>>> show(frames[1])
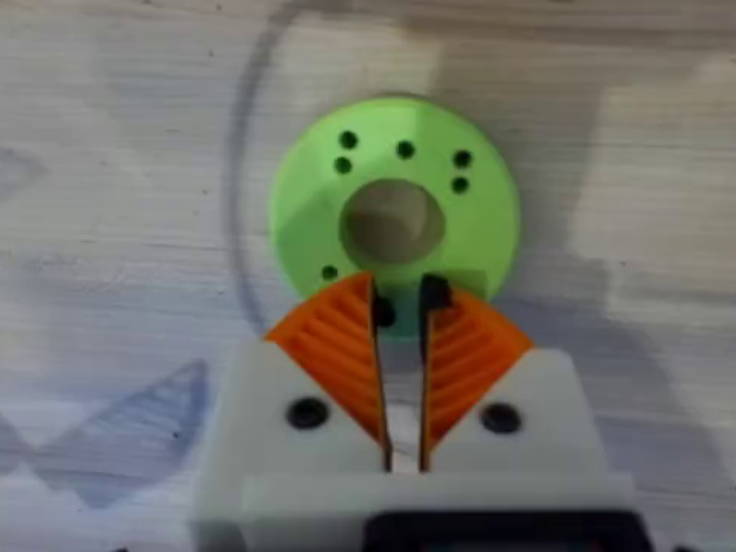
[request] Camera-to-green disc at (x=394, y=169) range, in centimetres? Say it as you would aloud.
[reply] nineteen centimetres
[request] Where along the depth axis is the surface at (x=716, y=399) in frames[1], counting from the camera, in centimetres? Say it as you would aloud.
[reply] twenty-three centimetres
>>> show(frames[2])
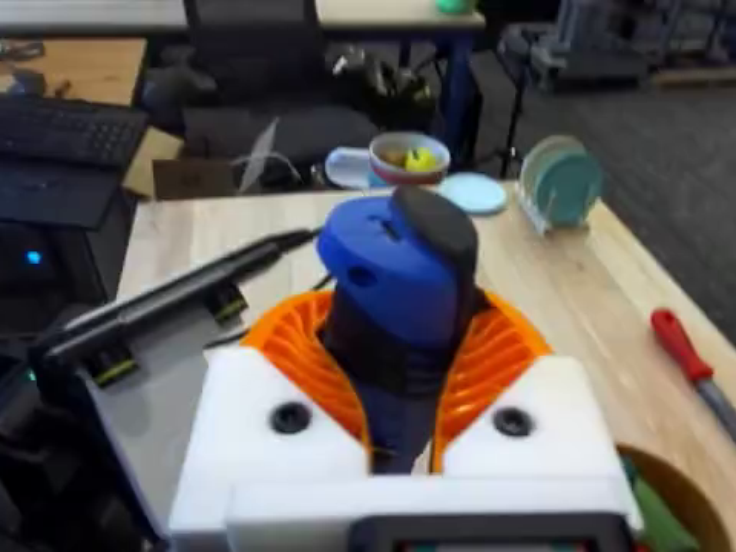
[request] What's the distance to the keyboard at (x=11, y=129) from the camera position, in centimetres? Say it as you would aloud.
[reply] ninety-seven centimetres
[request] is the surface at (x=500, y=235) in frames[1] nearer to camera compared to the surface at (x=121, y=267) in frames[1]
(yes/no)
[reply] yes
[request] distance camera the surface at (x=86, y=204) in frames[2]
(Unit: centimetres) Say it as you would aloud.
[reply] eighty-nine centimetres
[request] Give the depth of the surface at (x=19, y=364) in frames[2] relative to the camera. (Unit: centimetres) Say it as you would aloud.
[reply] thirty-six centimetres
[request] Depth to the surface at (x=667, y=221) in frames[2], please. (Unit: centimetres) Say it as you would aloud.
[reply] two hundred sixty-four centimetres
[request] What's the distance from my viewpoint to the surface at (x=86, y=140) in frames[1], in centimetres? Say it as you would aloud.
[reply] twenty-one centimetres
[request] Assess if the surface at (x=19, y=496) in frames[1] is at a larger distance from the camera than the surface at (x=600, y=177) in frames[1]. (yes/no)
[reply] yes
